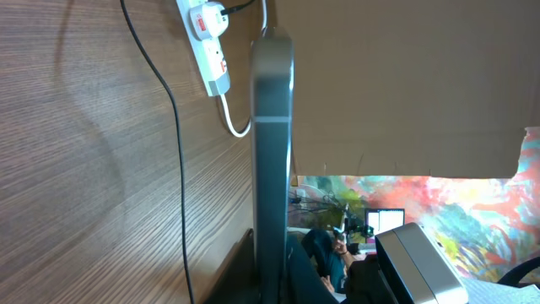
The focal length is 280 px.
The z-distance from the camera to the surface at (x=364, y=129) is 0.857 metres.
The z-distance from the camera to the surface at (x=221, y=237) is 0.550 metres.
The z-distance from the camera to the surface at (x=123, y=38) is 0.337 metres.
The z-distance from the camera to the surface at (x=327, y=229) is 2.366 metres.
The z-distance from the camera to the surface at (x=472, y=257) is 2.384 metres.
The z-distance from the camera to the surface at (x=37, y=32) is 0.253 metres.
